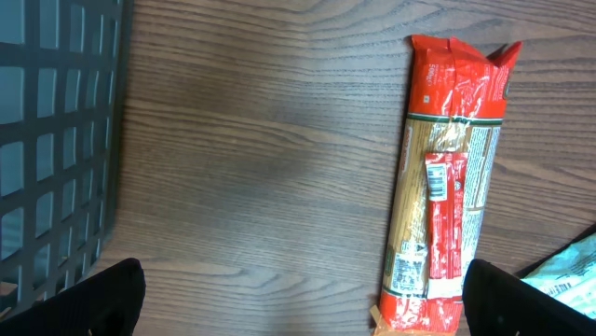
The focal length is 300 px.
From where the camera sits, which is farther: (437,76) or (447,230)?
(447,230)

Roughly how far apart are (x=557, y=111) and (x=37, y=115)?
0.410 meters

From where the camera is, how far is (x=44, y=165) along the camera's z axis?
184 mm

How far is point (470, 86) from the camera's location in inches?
9.58

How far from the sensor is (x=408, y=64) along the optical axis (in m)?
0.272

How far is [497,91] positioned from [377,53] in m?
0.104

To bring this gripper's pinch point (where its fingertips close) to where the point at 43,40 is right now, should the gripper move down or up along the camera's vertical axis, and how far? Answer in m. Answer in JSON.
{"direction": "up", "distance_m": 0.103}

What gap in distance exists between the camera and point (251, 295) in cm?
33.9

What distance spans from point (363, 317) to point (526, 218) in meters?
0.206

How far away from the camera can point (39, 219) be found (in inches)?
7.39

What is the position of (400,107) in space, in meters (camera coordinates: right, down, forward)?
(0.095, -0.057, 0.283)

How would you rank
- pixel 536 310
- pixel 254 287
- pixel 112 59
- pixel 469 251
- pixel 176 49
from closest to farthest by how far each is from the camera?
pixel 536 310 < pixel 112 59 < pixel 176 49 < pixel 469 251 < pixel 254 287

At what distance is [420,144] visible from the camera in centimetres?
26.5

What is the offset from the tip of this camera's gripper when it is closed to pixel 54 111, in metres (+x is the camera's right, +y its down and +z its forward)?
(-0.148, -0.069, 0.087)

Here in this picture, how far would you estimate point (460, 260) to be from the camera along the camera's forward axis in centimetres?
28.5

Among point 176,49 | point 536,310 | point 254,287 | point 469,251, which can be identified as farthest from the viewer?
point 254,287

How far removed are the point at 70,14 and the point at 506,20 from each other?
1.087 ft

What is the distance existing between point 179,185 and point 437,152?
0.245 metres

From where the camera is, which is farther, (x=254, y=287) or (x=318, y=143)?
(x=254, y=287)

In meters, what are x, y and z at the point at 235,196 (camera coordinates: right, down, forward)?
(-0.065, 0.028, 0.306)

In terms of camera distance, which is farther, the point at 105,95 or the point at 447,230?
the point at 447,230

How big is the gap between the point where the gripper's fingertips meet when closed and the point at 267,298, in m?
0.271

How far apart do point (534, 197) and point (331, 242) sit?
213 millimetres

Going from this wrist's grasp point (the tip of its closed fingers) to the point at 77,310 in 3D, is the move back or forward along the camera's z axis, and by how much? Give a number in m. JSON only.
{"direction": "back", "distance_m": 0.027}

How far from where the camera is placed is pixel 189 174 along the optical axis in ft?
0.982

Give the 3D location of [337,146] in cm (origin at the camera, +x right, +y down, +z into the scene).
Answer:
(3.6, -2.2, 29.2)

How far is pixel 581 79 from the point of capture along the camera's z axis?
0.907ft
